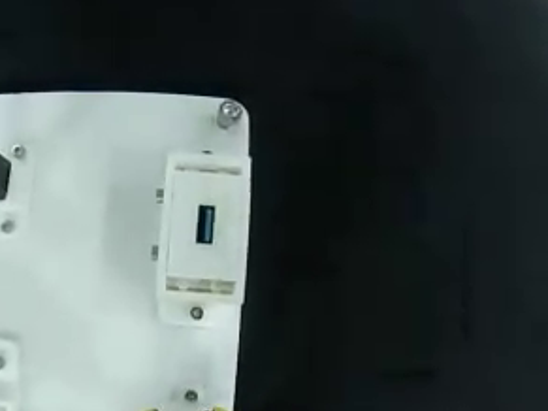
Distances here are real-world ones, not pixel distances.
Q: what is distance between the spot at pixel [266, 40] and the spot at pixel [191, 287]
A: 12.2 cm
Q: Distance of the spot at pixel [191, 287] from the lens?
A: 12.3 cm
Q: Work out how far the spot at pixel [266, 40] is from the camera's viewpoint.
A: 18.0 cm
Q: Tell me the distance between the camera and the spot at pixel [98, 170].
A: 14.4 cm
Q: how far between the spot at pixel [292, 308] and the spot at pixel [98, 170]
A: 9.4 cm
Q: How far apart, point to point, are the spot at pixel [531, 312] and the spot at pixel [162, 66]?
A: 22.6 cm
Q: I want to know how far the spot at pixel [292, 308] is from the camera.
A: 15.5 cm
